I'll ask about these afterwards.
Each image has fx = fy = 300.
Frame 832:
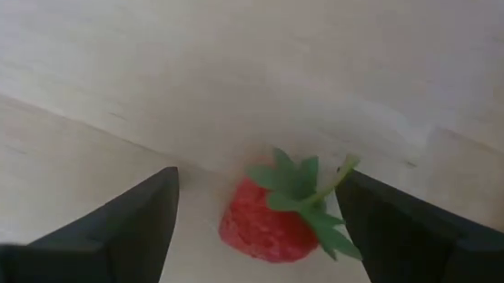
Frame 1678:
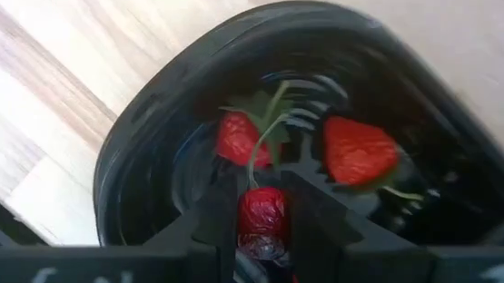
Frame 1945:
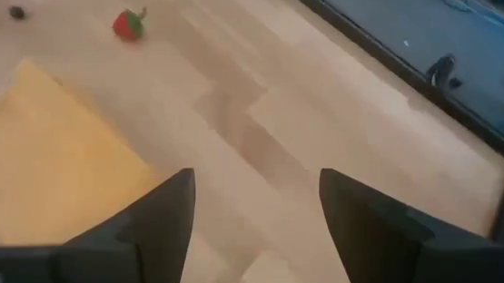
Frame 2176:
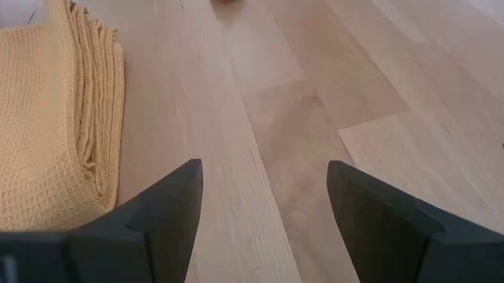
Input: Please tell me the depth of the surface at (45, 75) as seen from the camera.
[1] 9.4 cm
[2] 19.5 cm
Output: 2
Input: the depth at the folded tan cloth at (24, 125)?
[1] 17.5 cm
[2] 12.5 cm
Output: 1
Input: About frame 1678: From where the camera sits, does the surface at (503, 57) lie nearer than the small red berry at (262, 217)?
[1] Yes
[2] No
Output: 2
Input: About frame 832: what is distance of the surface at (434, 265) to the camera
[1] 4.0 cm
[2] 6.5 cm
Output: 2
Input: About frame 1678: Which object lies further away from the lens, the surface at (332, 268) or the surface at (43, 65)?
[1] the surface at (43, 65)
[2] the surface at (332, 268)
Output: 1
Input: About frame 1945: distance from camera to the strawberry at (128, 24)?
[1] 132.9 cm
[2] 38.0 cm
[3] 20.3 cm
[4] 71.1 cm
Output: 2
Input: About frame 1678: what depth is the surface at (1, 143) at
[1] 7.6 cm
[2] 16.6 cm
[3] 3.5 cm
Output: 2
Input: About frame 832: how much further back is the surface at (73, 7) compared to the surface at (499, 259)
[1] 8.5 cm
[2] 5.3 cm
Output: 2
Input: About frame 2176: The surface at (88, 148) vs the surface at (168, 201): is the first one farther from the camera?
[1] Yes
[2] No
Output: 1
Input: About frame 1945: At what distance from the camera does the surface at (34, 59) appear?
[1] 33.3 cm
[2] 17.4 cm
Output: 1
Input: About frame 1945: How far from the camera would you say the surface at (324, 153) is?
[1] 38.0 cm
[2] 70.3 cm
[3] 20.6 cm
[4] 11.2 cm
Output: 1
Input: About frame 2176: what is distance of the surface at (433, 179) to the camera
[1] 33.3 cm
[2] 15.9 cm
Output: 2
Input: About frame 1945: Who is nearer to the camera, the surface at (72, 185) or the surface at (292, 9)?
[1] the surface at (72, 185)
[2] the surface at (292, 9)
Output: 1
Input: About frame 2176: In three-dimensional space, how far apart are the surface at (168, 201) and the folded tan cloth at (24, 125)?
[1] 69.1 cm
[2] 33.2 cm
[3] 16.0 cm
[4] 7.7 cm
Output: 3
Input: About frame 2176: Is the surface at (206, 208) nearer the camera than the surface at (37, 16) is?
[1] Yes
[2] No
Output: 1
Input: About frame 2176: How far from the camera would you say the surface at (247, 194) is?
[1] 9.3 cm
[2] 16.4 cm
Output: 2
